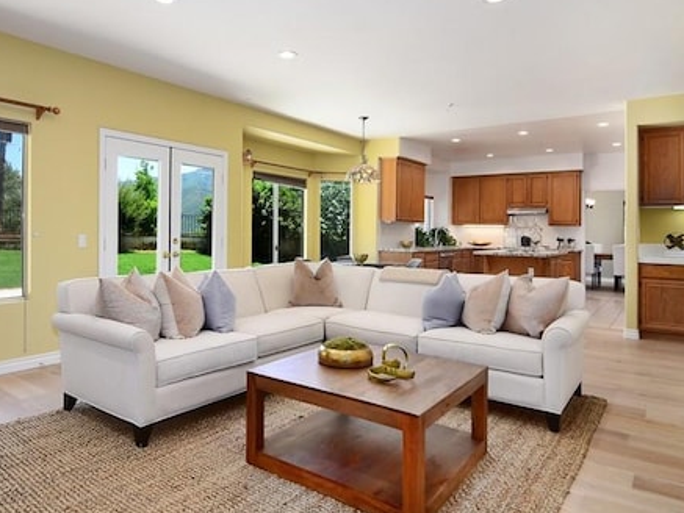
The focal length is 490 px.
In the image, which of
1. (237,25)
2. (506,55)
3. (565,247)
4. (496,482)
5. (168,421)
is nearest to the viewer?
(496,482)

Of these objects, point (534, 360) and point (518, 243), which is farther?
point (518, 243)

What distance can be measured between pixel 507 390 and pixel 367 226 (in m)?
5.47

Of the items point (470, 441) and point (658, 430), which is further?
point (658, 430)

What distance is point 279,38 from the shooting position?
396cm

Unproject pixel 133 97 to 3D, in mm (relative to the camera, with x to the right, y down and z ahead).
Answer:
(-2169, -1653, 4840)

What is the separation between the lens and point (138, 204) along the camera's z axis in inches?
197

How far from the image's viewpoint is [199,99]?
5.55 m

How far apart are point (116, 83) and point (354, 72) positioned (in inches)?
94.5

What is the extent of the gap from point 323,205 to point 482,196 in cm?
366

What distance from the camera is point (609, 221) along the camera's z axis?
11.1m

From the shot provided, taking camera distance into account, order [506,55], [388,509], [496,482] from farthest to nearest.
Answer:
[506,55] → [496,482] → [388,509]

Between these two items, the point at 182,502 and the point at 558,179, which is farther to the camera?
the point at 558,179

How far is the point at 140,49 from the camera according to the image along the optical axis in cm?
414

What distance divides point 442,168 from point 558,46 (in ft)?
21.6

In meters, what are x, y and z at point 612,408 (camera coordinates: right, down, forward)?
(1.84, 1.04, 3.61)

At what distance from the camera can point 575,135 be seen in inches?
315

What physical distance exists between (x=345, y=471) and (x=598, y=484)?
124 cm

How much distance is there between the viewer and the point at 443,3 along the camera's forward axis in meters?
3.39

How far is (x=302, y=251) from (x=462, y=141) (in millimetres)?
3336

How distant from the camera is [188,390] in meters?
2.88

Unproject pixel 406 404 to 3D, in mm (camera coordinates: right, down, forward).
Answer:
(269, 638, 2186)

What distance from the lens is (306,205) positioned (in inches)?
340
